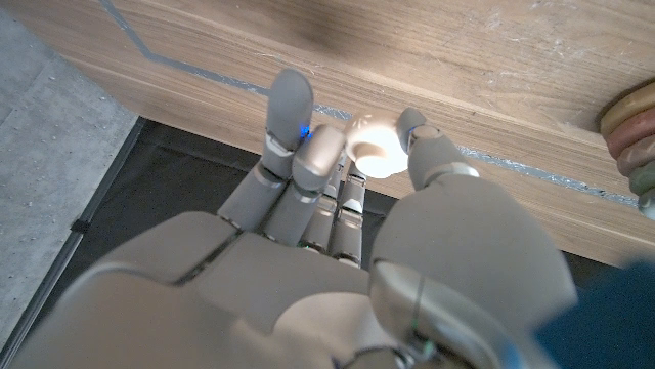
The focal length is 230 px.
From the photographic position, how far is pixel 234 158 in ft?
1.820

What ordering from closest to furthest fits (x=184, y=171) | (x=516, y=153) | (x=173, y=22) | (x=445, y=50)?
1. (x=445, y=50)
2. (x=173, y=22)
3. (x=516, y=153)
4. (x=184, y=171)

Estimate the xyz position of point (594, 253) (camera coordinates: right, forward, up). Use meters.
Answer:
(0.593, 0.517, -0.127)

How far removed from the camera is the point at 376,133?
129 millimetres

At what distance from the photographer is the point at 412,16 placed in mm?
181

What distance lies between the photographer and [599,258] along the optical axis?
1.764 feet

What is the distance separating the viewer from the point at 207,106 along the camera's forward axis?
1.351 ft

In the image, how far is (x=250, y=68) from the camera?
289 mm

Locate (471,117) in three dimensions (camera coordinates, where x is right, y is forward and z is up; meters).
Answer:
(0.157, 0.257, 0.078)

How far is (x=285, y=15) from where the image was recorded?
21.2 centimetres

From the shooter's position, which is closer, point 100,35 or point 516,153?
point 516,153

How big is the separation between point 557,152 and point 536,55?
0.475ft

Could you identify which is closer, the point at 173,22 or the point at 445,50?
the point at 445,50

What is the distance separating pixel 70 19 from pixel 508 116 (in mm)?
559

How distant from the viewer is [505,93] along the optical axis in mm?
219

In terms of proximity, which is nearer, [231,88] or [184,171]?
[231,88]

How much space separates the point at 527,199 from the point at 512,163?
12.2 cm

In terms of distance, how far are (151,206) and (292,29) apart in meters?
0.512

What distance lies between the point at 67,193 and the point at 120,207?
0.294 feet

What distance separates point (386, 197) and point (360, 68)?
357mm

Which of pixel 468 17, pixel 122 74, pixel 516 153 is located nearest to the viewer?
pixel 468 17

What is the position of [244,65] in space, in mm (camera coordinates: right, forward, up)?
(-110, 289, 149)

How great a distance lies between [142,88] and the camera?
1.396 ft
